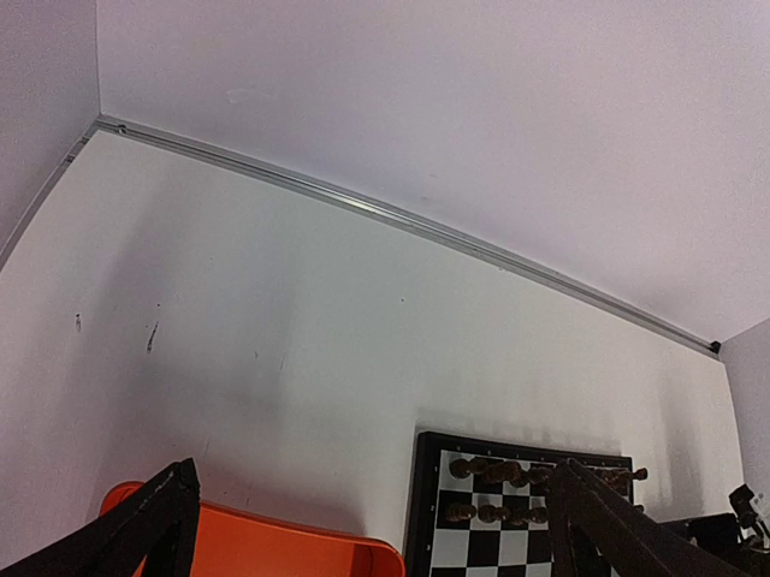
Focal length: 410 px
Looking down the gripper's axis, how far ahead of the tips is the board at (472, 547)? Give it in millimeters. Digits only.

95

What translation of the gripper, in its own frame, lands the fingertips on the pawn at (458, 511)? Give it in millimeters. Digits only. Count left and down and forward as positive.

-64, +182, +108

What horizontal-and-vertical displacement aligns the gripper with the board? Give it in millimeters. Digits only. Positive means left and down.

-78, +219

